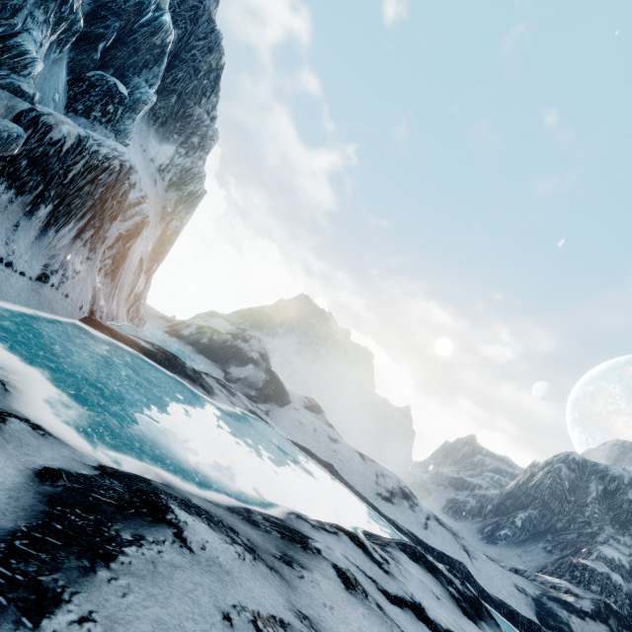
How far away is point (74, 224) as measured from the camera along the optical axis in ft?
35.7

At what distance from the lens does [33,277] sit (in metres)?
9.71

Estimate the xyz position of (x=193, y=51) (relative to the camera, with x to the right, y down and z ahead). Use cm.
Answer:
(-926, -1991, 2381)

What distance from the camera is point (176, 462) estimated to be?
7.42 meters

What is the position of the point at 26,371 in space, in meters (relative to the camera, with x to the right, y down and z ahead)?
(-5.47, 1.05, 5.96)

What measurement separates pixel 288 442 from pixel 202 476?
17.1m

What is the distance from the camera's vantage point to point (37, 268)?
9.85 metres

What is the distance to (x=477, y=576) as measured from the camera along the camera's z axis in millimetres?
23953

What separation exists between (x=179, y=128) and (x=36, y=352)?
2273 cm

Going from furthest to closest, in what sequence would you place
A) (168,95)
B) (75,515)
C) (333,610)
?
(168,95)
(333,610)
(75,515)

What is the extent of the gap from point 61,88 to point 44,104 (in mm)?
1299

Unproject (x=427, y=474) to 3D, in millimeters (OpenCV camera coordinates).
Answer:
(25312, 36112, 72000)

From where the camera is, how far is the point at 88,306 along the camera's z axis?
1331 centimetres

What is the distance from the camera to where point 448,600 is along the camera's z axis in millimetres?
10578

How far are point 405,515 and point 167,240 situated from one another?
96.4 ft

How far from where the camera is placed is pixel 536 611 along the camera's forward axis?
912 inches

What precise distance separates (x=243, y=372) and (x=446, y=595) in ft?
85.9

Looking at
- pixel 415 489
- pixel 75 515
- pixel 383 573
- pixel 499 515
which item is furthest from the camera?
pixel 415 489

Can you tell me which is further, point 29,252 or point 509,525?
point 509,525

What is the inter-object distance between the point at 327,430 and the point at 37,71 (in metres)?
32.5

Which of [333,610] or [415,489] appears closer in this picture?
[333,610]

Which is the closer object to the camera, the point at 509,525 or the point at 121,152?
the point at 121,152

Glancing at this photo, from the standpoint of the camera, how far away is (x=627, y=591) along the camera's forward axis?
96.7 ft
